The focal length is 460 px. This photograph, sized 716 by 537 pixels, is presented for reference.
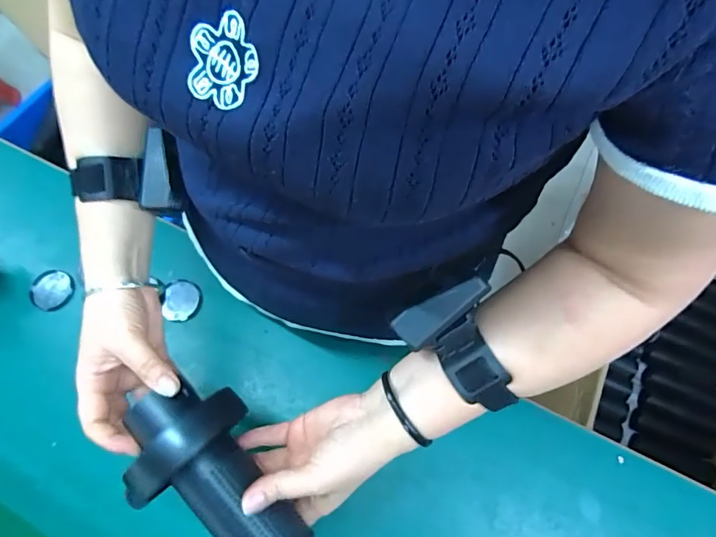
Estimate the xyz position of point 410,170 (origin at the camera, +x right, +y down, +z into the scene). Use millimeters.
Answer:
(21, -39, 185)

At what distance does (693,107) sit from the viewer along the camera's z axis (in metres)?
0.170

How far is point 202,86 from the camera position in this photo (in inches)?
8.00

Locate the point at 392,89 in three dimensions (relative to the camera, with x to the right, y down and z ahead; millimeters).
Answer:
(12, -63, 165)

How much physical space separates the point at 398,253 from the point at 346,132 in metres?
0.149

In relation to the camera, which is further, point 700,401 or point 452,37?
point 700,401

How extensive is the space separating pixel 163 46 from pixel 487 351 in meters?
0.256

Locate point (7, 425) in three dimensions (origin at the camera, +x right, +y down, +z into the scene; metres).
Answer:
(-0.379, 0.170, 0.484)

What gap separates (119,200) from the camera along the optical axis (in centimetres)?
36.4

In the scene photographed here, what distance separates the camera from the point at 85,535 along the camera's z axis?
46.0 cm

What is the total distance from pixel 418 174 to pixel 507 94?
0.045 meters

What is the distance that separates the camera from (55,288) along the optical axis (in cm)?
54.8

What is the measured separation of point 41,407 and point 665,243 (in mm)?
589

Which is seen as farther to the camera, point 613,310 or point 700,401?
point 700,401

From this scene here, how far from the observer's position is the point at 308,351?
0.519m

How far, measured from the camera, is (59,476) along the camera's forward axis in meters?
0.471

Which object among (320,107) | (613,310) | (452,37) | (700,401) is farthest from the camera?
(700,401)

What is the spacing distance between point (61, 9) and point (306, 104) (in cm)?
29.9

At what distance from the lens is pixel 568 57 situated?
0.482 feet

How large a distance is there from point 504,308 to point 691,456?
3.418 feet

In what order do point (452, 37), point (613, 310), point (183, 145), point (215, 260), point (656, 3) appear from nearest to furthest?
point (656, 3)
point (452, 37)
point (613, 310)
point (183, 145)
point (215, 260)

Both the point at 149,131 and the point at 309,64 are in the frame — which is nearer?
the point at 309,64

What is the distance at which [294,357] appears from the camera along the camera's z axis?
51.6 cm
